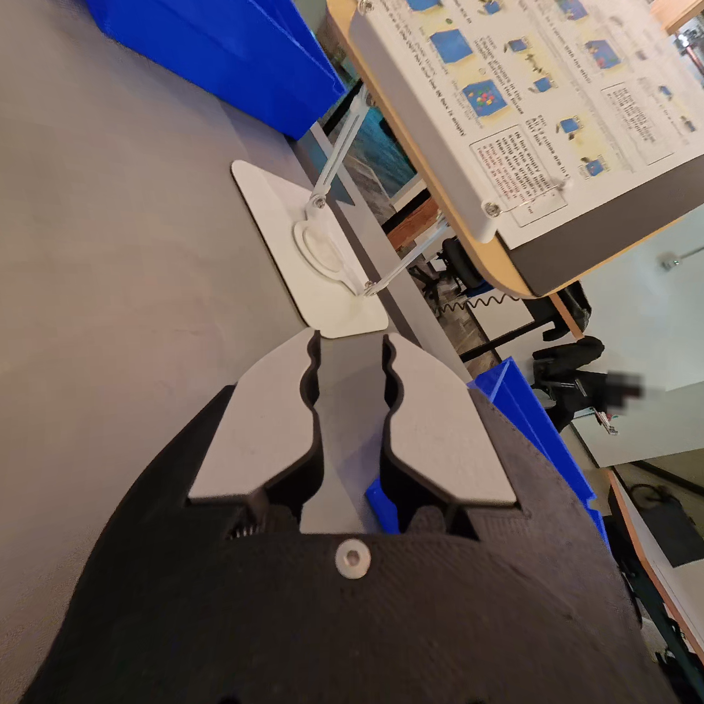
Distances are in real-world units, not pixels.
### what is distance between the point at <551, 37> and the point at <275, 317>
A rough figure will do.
Roughly 0.36 m.

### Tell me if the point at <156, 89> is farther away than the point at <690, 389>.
No.

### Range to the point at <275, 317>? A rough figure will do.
Roughly 0.26 m.

